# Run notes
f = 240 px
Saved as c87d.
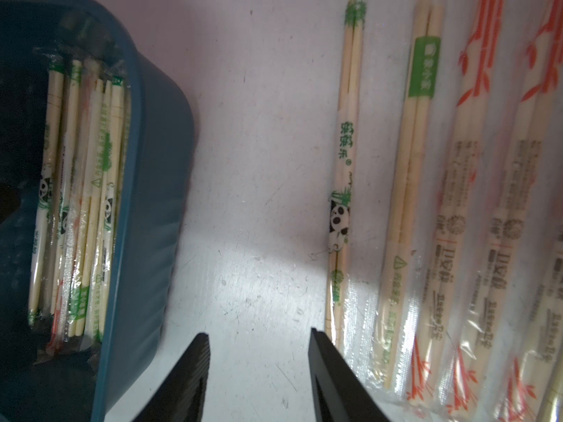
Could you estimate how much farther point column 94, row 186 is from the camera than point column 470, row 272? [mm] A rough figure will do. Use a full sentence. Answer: Relative to point column 470, row 272, point column 94, row 186 is further back by 44 millimeters.
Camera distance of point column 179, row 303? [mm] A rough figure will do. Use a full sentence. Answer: Along the camera's viewing axis, point column 179, row 303 is 178 millimeters out.
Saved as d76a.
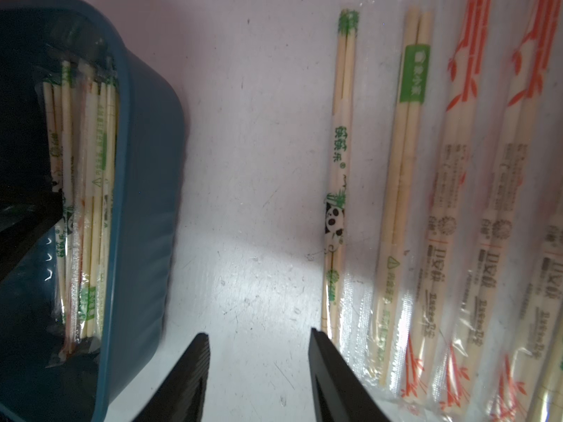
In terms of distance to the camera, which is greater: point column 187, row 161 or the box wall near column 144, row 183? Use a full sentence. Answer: Of point column 187, row 161 and the box wall near column 144, row 183, the camera is farther from point column 187, row 161.
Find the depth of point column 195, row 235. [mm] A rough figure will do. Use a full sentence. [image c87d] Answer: The estimated depth of point column 195, row 235 from the camera is 169 millimeters.
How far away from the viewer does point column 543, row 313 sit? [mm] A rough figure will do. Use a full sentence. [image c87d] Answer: Looking through the camera, point column 543, row 313 is about 125 millimeters away.
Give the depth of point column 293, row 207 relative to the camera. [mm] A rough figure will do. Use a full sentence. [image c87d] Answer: The depth at point column 293, row 207 is 151 millimeters.
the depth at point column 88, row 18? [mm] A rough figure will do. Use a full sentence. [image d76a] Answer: Point column 88, row 18 appears at a camera distance of 109 millimeters.
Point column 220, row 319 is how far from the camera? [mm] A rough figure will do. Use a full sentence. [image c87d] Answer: The estimated depth of point column 220, row 319 from the camera is 171 millimeters.
